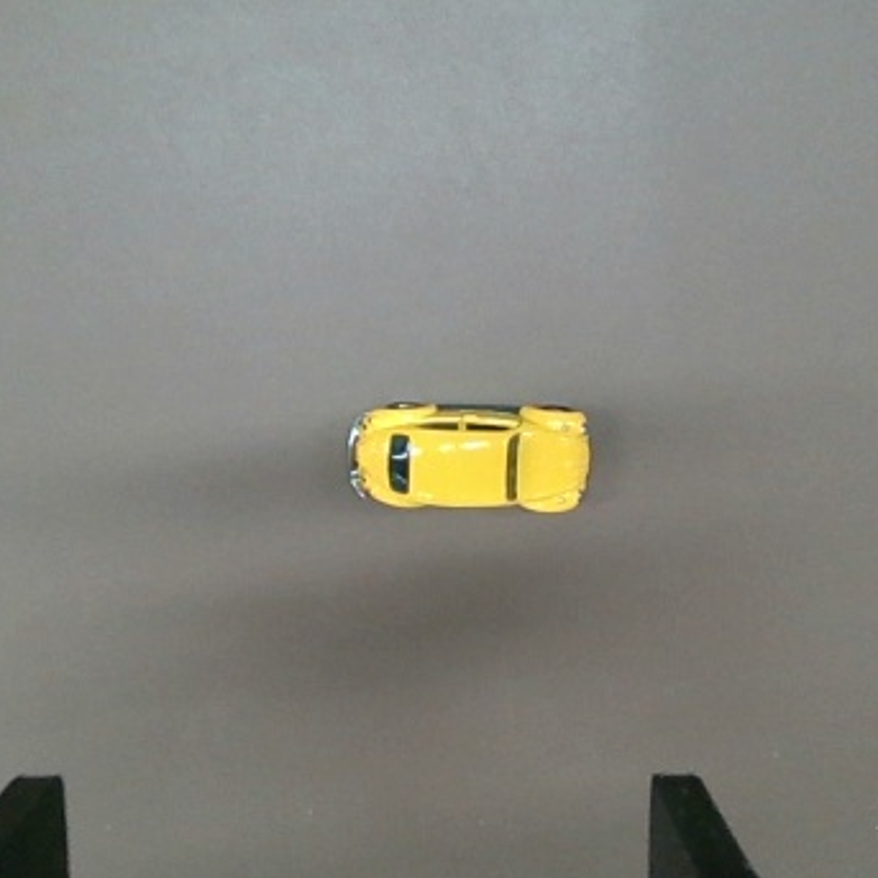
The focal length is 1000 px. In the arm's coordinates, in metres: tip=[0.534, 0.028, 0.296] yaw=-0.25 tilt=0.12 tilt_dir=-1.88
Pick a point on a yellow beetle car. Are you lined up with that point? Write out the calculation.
Yellow beetle car: at (418, 454)
Where the gripper would land: (403, 431)
Error right in the picture ~ 0.006 m
Error up in the picture ~ -0.009 m
Picture right, in the arm's axes = (cos(yaw), sin(yaw)) = (cos(-0.25), sin(-0.25)) = (0.969, -0.247)
Picture up, in the arm's axes = (-sin(yaw), cos(yaw)) = (0.247, 0.969)
Move = error right * picture right + error up * picture up = 0.006 * (0.969, -0.247) + (-0.009) * (0.247, 0.969) = (0.004, -0.010) m
Goal = tip + move = (0.534, 0.028) + (0.004, -0.010) = (0.538, 0.018) m
Length of the move = sqrt(0.004**2 + (-0.010)**2) = 0.011 m
Lined up (within 0.02 m)? 0.011 < 0.02, so yes
